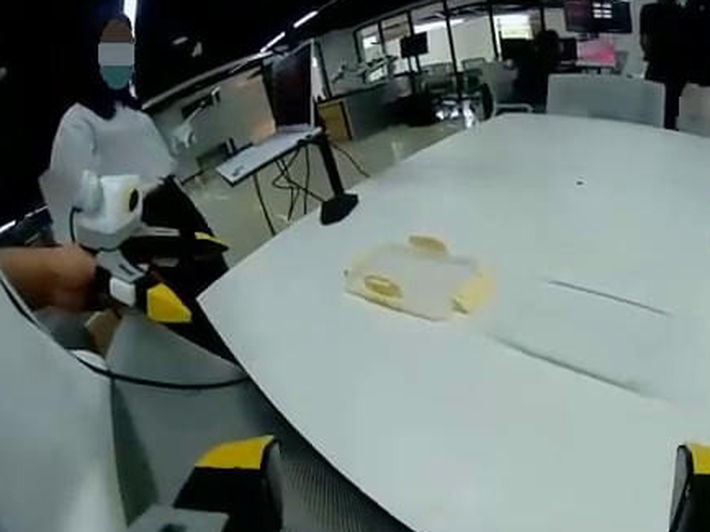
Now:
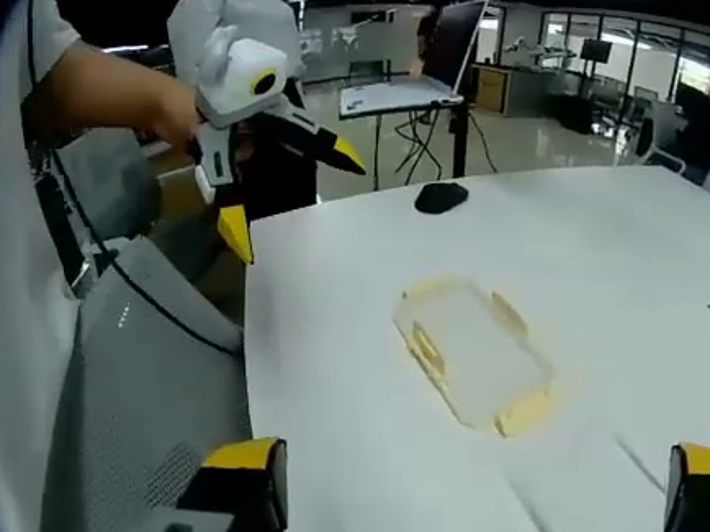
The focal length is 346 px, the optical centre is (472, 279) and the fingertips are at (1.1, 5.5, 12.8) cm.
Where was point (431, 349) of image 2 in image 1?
[384, 284]
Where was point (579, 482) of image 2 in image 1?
[537, 313]
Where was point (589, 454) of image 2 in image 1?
[534, 295]
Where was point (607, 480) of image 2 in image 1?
[558, 305]
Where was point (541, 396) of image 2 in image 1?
[477, 277]
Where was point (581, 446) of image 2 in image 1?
[525, 293]
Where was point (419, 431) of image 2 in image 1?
[403, 339]
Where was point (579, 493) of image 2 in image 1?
[542, 320]
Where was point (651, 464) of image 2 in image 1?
[587, 284]
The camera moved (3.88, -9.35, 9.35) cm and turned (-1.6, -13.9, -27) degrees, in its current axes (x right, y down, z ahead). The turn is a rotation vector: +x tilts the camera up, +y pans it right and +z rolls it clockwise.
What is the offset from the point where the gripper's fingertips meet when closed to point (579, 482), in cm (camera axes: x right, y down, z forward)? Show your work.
Same point in image 1: (537, 313)
Lens distortion: too large to triangulate
Depth ~ 23.7 cm
Right of the camera ~ 8.8 cm
Down from the camera ~ 16.5 cm
From the fingertips = (right, down, depth) - fingertips = (8.8, 16.5, 23.7) - (1.1, 5.5, 12.8) = (7.7, 11.0, 10.9) cm
Between the fingers? no
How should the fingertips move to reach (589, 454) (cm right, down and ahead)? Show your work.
Same point in image 1: (534, 295)
Lens distortion: too large to triangulate
Depth ~ 25.7 cm
Right of the camera ~ 10.1 cm
Down from the camera ~ 15.0 cm
From the fingertips = (right, down, depth) - fingertips = (10.1, 15.0, 25.7) - (1.1, 5.5, 12.8) = (9.0, 9.5, 12.9) cm
Between the fingers? no
